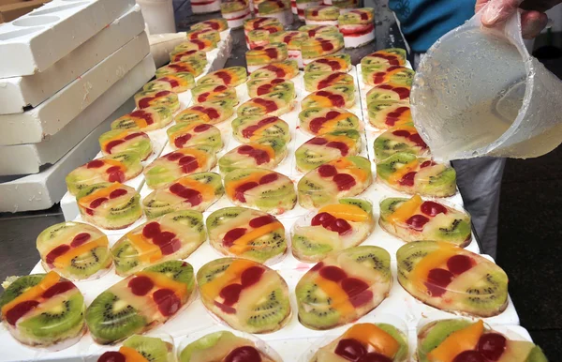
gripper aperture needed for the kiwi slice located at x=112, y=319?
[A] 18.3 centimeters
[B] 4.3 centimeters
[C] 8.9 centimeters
B
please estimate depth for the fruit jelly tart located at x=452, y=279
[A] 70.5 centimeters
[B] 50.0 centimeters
A
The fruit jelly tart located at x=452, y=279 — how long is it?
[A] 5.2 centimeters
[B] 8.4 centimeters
B
